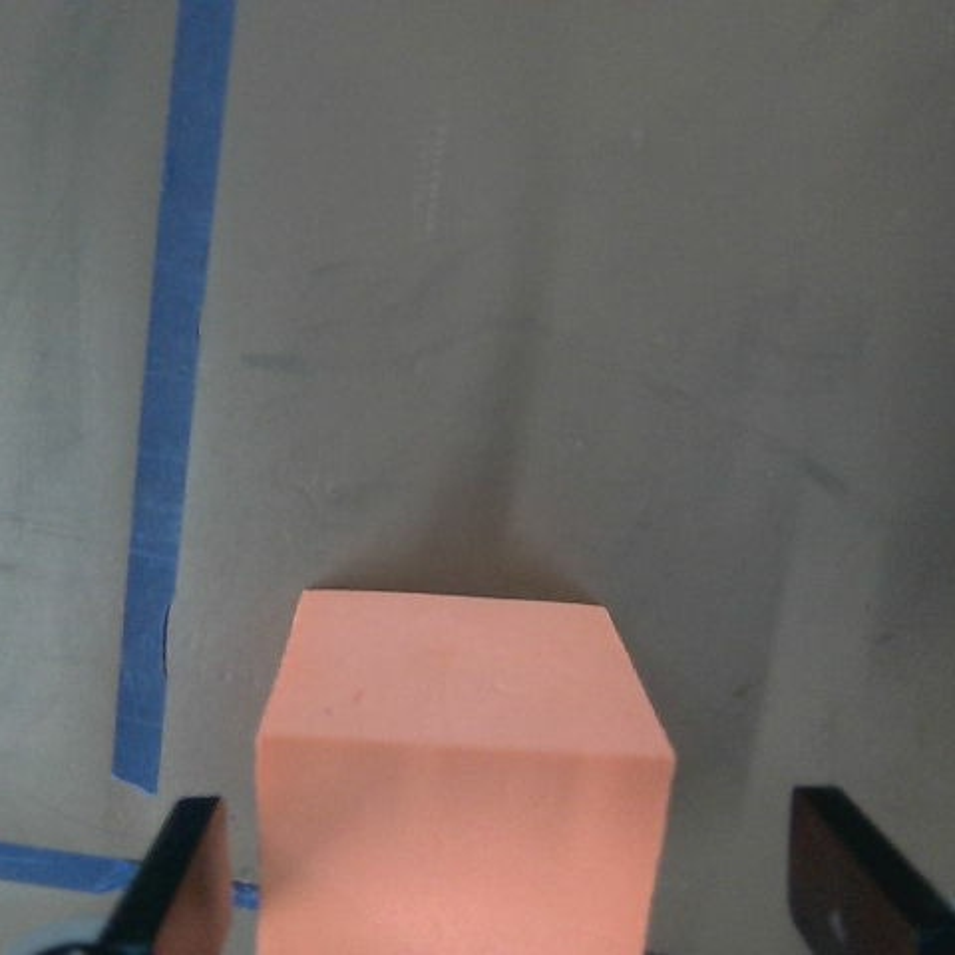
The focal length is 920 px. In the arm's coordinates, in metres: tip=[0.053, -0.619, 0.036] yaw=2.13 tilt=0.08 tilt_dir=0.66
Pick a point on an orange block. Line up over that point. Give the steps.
Orange block: at (466, 755)
Where the gripper would land: (502, 813)
Offset right in the picture ≈ -0.007 m
Offset up in the picture ≈ 0.023 m
Picture right, in the arm's axes = (cos(yaw), sin(yaw)) = (cos(2.13), sin(2.13)) = (-0.531, 0.848)
Picture up, in the arm's axes = (-sin(yaw), cos(yaw)) = (-0.848, -0.531)
Move = offset right * picture right + offset up * picture up = -0.007 * (-0.531, 0.848) + 0.023 * (-0.848, -0.531) = (-0.016, -0.018) m
Target = tip + move = (0.053, -0.619) + (-0.016, -0.018) = (0.037, -0.637) m
Distance to move = sqrt((-0.016)^2 + (-0.018)^2) = 0.024 m
Lined up to begin with (within 0.02 m)? 0.024 >= 0.02, so no
